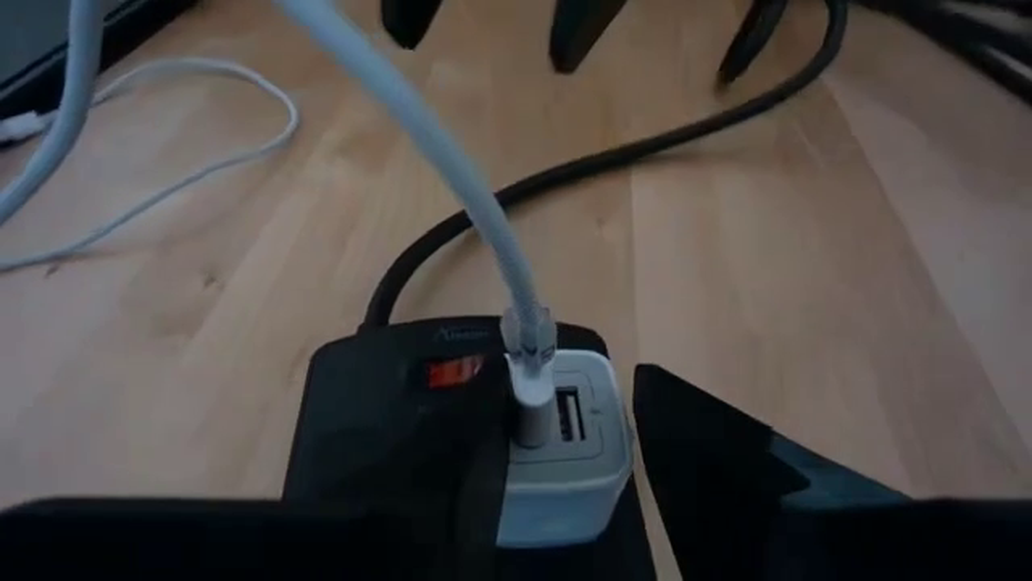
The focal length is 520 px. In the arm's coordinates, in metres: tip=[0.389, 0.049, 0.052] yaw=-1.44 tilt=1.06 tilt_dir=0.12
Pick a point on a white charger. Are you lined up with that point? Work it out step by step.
White charger: pixel (561, 444)
Spot straight below the gripper: (568, 387)
Offset right in the image ≈ -0.003 m
Offset up in the image ≈ -0.014 m
Image right, in the arm's axes = (cos(yaw), sin(yaw)) = (cos(-1.44), sin(-1.44)) = (0.130, -0.991)
Image up, in the arm's axes = (-sin(yaw), cos(yaw)) = (0.991, 0.130)
Move = offset right × image right + offset up × image up = -0.003 × (0.130, -0.991) + (-0.014) × (0.991, 0.130) = (-0.014, 0.001) m
Goal = tip + move = (0.389, 0.049) + (-0.014, 0.001) = (0.375, 0.050) m
Length of the move = √((-0.014)² + 0.001²) = 0.014 m
Lined up (within 0.02 m)? 0.014 < 0.02, so yes
